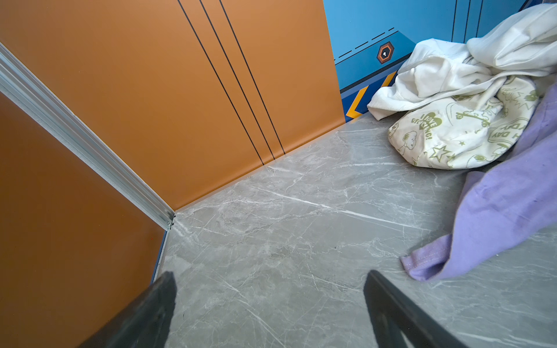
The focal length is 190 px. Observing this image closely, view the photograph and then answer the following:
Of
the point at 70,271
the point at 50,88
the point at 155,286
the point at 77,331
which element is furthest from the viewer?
the point at 50,88

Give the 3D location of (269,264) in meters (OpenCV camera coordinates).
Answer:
(-0.006, 0.154, 0.345)

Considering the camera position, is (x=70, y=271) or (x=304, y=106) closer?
(x=70, y=271)

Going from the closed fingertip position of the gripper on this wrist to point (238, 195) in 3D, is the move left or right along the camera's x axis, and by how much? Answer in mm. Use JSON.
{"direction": "left", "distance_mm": 90}

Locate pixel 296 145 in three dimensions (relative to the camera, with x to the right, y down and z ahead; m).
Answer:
(0.072, -0.072, 0.593)

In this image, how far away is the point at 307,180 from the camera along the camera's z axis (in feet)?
1.48

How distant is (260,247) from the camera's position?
37.7 centimetres

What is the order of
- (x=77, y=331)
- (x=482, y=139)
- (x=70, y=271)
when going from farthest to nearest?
(x=70, y=271) → (x=77, y=331) → (x=482, y=139)

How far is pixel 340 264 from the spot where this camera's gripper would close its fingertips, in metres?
0.24

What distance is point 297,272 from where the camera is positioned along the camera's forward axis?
315 mm

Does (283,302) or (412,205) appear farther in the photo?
(412,205)

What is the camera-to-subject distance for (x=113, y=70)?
41.0 cm

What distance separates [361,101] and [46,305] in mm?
762

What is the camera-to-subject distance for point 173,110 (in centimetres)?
47.4

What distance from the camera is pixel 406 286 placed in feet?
0.82

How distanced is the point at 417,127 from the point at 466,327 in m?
0.27

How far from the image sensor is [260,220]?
423 millimetres

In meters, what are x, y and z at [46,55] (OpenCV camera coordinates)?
(-0.436, -0.207, 0.376)

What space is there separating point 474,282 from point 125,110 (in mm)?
668

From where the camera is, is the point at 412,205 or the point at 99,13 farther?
the point at 99,13

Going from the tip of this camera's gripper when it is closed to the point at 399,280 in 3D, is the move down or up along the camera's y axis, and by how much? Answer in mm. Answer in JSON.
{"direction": "down", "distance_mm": 84}

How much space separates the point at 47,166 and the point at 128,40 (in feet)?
0.91

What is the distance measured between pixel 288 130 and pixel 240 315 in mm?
422

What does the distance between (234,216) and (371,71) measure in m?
0.51

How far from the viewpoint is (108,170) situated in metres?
0.48

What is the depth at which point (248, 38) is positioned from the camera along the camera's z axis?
1.410 feet

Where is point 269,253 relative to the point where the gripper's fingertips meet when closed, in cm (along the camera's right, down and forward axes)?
(-0.4, 9.2, 26.5)
